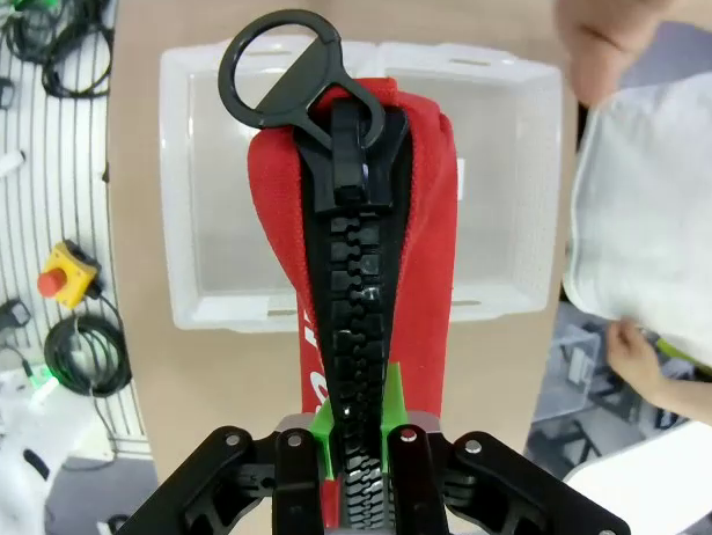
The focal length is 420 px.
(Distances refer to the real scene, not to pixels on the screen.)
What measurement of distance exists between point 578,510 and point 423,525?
0.115ft

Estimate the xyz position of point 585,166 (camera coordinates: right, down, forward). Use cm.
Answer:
(34.1, -15.2, 55.0)

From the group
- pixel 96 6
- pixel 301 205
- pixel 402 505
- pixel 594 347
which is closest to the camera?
pixel 402 505

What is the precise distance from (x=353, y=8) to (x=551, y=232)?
1.121ft

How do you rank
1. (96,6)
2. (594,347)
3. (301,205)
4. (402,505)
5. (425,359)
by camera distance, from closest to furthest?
(402,505) < (301,205) < (425,359) < (96,6) < (594,347)

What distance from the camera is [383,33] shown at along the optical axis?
43.1 cm

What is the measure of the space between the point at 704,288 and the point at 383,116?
49.9 cm

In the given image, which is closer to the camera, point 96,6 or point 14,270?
point 96,6

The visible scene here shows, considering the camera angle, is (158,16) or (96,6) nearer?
(158,16)

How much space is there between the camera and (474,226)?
50.5 cm

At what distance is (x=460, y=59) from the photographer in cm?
39.1

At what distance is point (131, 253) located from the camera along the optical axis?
0.456 metres

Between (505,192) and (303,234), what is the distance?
17.46 inches

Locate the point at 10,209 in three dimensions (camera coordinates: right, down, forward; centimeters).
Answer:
(-57.4, -9.9, 52.5)

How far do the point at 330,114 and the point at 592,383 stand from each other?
6.528ft

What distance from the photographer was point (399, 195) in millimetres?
112

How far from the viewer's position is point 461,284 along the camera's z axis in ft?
1.708

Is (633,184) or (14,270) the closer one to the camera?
(633,184)

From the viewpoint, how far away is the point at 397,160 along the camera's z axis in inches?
4.43

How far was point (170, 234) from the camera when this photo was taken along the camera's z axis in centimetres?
39.3

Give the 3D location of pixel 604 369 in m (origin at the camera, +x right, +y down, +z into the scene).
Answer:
(1.146, 0.472, 1.663)

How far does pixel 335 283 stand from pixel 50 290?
1.858ft

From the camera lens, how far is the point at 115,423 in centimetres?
64.6
